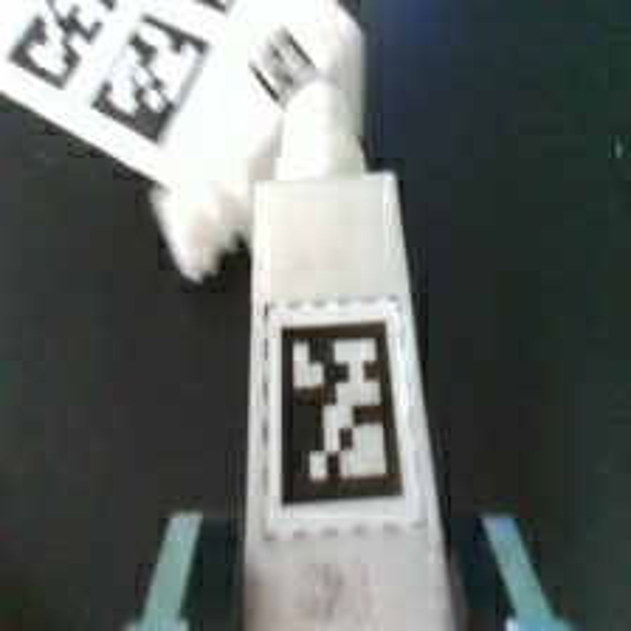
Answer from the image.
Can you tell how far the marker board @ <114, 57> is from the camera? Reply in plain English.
From the lens, the marker board @ <114, 57> is about 23.8 cm away.
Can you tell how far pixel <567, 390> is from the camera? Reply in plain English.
From the lens, pixel <567, 390> is about 15.9 cm away.
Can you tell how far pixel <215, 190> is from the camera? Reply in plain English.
From the lens, pixel <215, 190> is about 16.6 cm away.
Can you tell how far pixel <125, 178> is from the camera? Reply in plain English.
From the lens, pixel <125, 178> is about 20.7 cm away.
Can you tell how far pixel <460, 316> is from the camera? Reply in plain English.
From the lens, pixel <460, 316> is about 17.2 cm away.
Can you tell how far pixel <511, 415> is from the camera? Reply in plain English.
From the lens, pixel <511, 415> is about 15.7 cm away.
